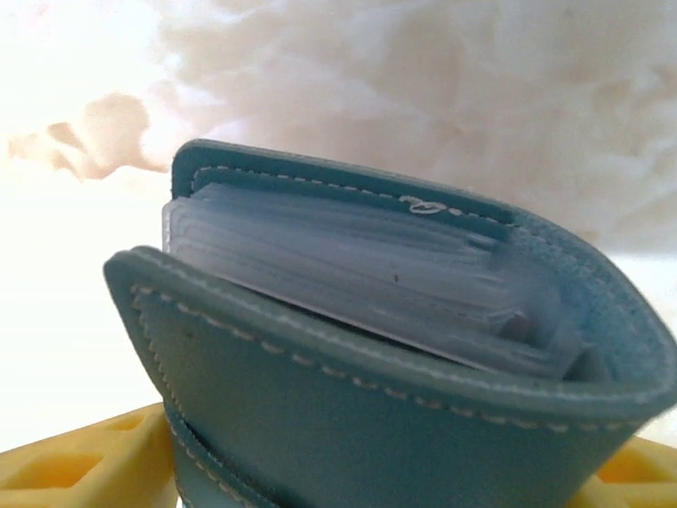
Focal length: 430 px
Input: depth check: the spot at x=124, y=218 vs the card holder at x=400, y=422, which is farther
Output: the spot at x=124, y=218
Input: Find which of the spot at x=80, y=362 and the spot at x=630, y=175 lies farther from the camera.
Output: the spot at x=80, y=362
Input: Can you tell if the spot at x=76, y=366 is closer to the camera than the spot at x=356, y=188?
Output: no
